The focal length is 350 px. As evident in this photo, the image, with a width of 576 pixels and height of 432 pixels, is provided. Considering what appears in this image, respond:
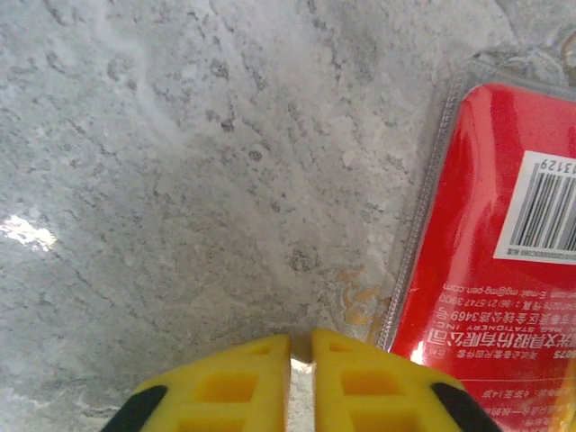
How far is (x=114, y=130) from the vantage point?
0.07 metres

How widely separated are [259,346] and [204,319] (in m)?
0.01

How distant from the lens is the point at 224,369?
0.231ft

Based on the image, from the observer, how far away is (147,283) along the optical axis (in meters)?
0.08

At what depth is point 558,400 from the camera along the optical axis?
10.9 cm

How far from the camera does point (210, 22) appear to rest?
6.3 centimetres

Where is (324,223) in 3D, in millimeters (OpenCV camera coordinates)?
(7, 2, 83)

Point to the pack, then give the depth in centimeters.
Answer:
(486,243), 8.6 centimeters

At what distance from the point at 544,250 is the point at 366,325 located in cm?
5.0

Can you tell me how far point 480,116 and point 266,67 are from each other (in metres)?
0.05

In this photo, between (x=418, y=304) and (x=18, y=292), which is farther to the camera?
(x=418, y=304)

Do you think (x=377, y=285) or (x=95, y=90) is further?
(x=377, y=285)

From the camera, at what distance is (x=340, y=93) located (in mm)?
74

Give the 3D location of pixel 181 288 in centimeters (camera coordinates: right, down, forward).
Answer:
(-2.5, 1.6, 7.9)

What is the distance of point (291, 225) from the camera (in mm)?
81

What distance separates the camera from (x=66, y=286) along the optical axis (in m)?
0.07

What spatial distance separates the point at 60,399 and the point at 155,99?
0.231 feet
